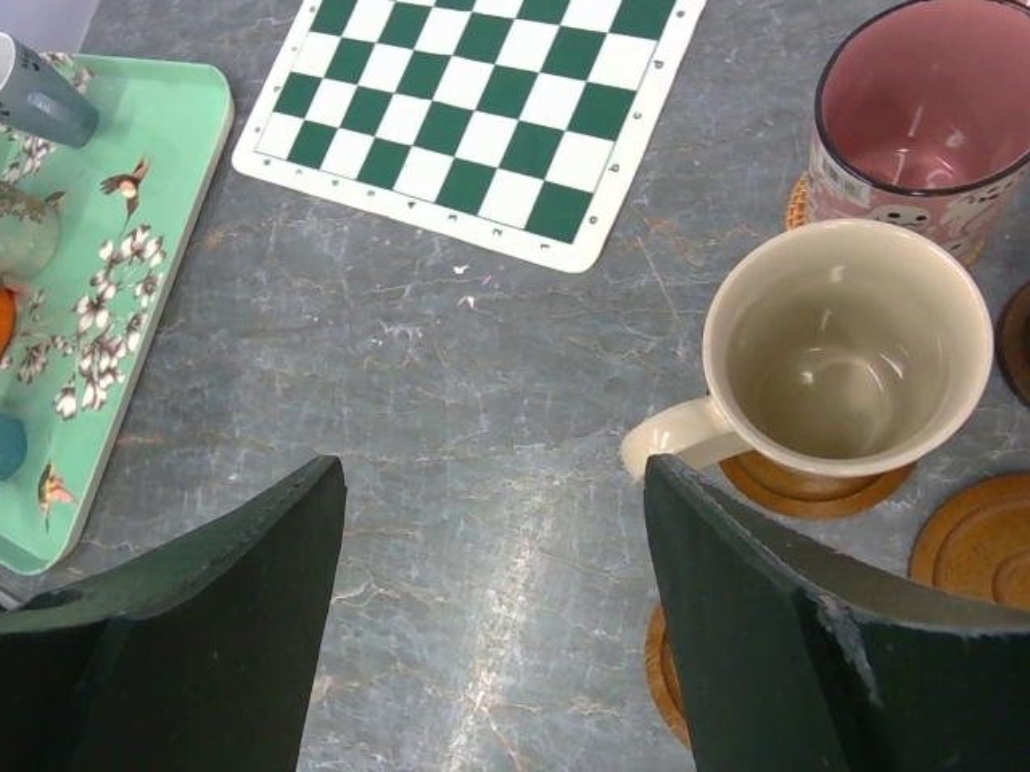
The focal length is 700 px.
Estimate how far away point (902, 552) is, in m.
0.347
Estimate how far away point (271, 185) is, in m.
0.555
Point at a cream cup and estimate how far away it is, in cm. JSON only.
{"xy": [842, 346], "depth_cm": 35.4}
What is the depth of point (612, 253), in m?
0.436
